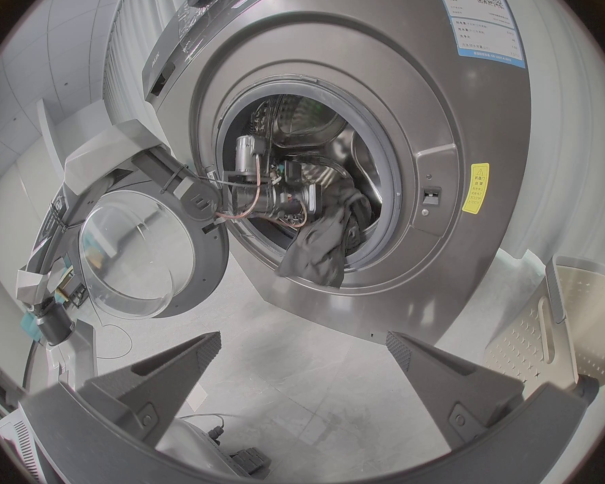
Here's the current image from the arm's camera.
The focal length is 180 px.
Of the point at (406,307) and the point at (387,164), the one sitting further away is the point at (406,307).
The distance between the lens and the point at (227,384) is 463 millimeters.
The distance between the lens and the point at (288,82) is 156 millimeters.
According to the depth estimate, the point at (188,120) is 253 millimeters from the camera.
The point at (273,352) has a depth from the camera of 532 millimeters.
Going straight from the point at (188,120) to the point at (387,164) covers 345 millimeters.
